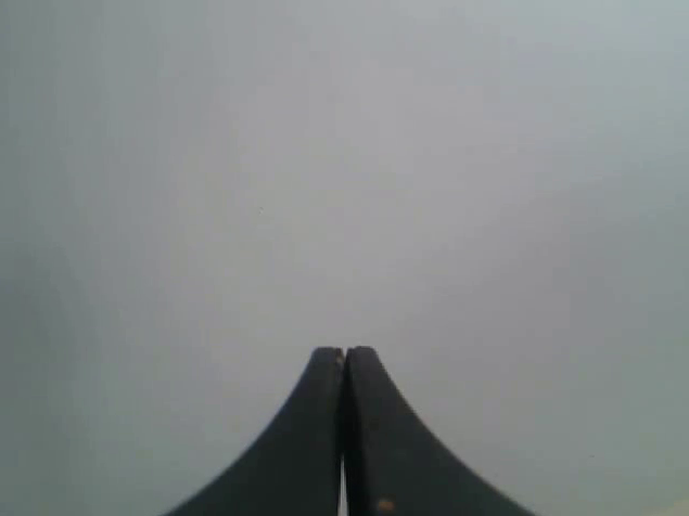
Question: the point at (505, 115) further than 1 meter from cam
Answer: no

